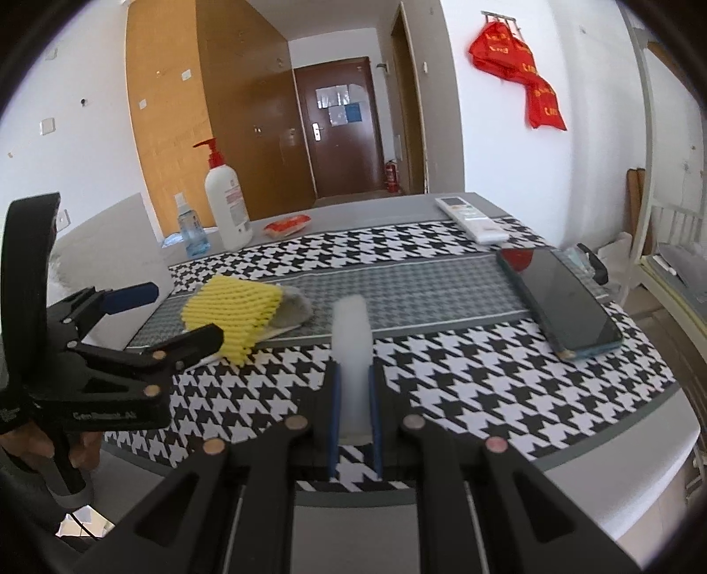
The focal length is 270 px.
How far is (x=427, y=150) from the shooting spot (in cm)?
173.3

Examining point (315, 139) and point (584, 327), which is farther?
point (315, 139)

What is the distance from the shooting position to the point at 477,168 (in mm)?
1124

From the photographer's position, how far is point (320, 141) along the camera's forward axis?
10.769 feet

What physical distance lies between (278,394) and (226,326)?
0.077m

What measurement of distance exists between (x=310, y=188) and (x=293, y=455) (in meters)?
3.778

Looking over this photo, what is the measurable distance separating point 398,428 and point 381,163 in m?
3.943

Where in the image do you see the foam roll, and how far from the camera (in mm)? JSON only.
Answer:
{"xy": [351, 341], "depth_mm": 139}

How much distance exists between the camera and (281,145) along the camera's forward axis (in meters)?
2.288

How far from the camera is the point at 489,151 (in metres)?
1.068

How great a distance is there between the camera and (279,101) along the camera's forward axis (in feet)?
7.238

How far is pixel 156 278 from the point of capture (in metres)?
0.310

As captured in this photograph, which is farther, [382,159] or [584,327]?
[382,159]

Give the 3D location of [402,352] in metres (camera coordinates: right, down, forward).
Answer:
(0.035, 0.038, 0.193)

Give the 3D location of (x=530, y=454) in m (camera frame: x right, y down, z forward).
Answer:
(0.098, 0.086, 0.109)

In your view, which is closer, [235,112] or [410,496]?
[410,496]

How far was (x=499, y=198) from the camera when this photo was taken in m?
1.206

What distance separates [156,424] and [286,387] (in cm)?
10.3
